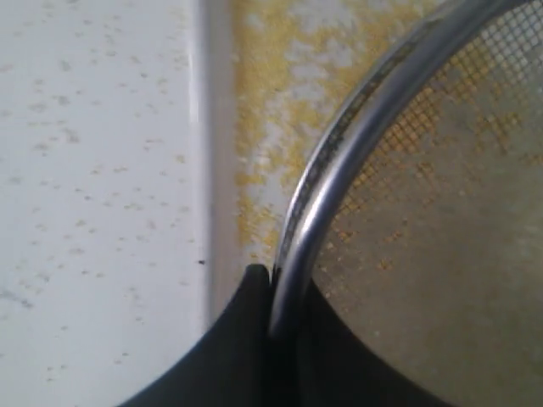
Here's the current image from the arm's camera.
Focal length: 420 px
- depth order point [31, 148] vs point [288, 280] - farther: point [31, 148]
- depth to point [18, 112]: 18cm
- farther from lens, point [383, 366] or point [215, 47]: point [215, 47]
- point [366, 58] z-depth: 18cm
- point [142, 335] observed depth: 20cm
